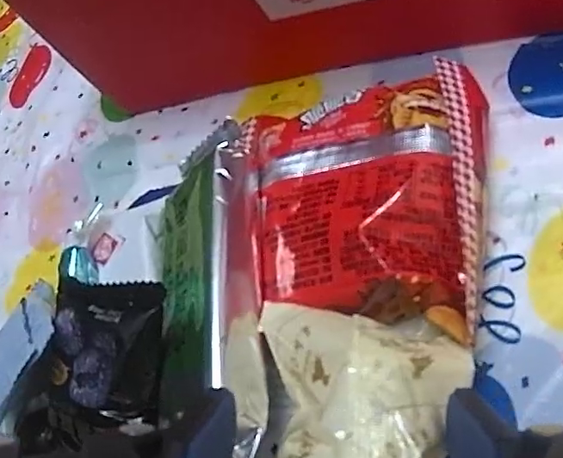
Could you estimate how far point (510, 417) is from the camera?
0.175m

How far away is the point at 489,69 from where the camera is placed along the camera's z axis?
233mm

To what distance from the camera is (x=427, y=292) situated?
0.579 feet

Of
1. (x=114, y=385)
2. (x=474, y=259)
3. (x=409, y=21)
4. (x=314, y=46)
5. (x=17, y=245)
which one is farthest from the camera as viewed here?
(x=17, y=245)

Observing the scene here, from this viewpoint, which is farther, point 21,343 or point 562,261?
point 21,343

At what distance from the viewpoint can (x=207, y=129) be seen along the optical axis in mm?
286

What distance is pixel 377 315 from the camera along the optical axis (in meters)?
0.182

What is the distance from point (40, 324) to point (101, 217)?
8.1cm

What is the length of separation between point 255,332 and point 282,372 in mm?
17

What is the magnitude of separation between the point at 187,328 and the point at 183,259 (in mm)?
28

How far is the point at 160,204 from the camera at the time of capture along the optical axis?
258 mm

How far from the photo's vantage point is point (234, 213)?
0.701 feet

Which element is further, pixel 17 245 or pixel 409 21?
pixel 17 245

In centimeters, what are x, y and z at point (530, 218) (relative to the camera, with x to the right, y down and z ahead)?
(8.1, -0.4, 19.9)

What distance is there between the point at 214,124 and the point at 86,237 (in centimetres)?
7.5

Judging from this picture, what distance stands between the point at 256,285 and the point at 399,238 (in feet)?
0.160

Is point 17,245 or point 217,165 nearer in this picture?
point 217,165

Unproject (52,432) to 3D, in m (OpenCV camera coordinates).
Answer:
(-0.088, 0.076, 0.225)

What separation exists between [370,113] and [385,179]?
28 mm

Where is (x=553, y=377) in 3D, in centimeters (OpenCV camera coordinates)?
(8.0, 4.4, 17.4)

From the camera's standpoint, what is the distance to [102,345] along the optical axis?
0.693ft

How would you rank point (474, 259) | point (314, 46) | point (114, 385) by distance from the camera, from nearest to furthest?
1. point (474, 259)
2. point (114, 385)
3. point (314, 46)

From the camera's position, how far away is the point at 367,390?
14.8 centimetres
